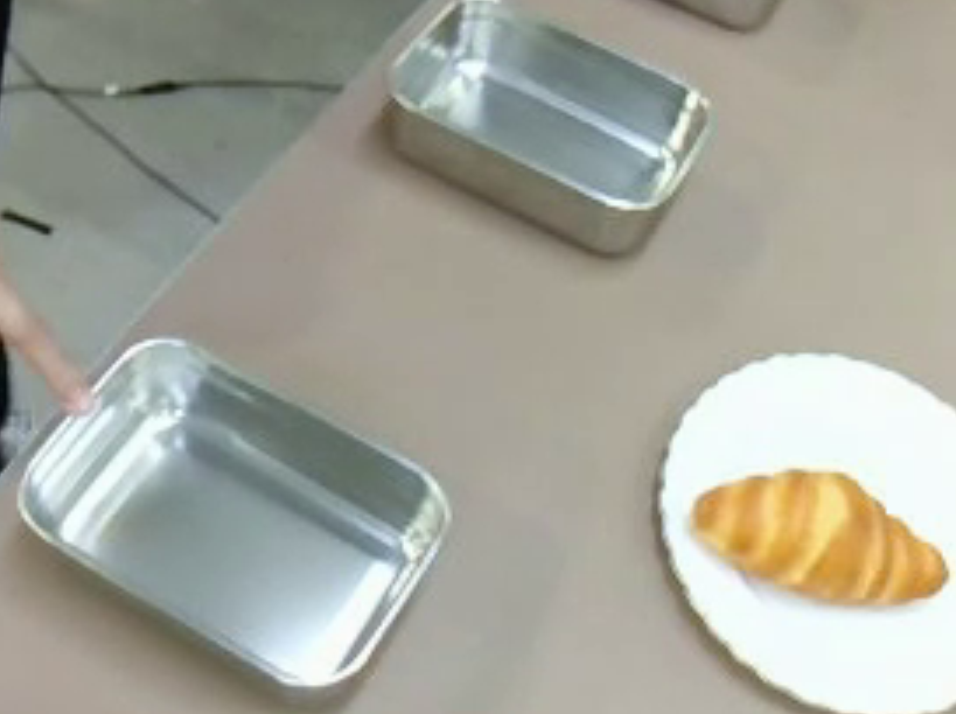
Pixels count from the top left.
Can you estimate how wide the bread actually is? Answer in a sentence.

The span of the bread from edge to edge is 7 centimetres.

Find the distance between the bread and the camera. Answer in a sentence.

From where the picture was taken, the bread is about 62 centimetres away.

